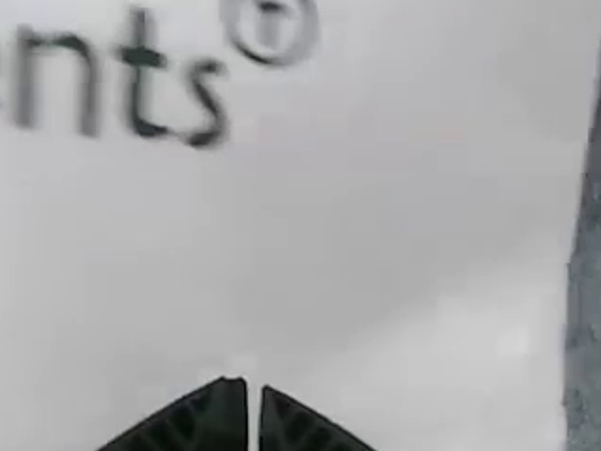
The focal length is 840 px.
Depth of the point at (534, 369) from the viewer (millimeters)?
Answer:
About 221 mm from the camera.
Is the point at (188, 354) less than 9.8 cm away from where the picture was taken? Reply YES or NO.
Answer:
NO
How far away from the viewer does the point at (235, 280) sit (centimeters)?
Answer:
It's roughly 20 cm from the lens.
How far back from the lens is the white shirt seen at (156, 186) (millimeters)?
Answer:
Somewhere near 192 mm.
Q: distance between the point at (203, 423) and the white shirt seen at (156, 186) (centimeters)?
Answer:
Approximately 9 cm.
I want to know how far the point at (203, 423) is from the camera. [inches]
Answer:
About 5 in from the camera.
